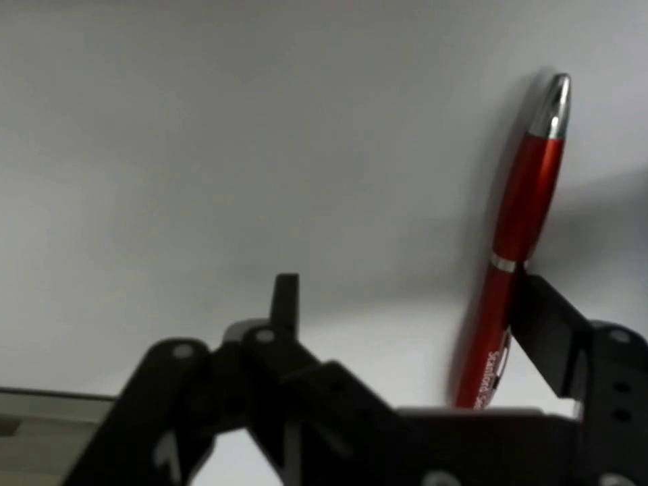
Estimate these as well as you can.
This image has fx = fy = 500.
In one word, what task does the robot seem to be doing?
Grasping

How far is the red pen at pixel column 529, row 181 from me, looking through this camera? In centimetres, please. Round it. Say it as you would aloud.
Fourteen centimetres.

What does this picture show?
A black robotic gripper is positioned over a white surface, with a red and silver pen beside one of its fingers.

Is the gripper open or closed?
It is open

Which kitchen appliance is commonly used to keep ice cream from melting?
A freezer

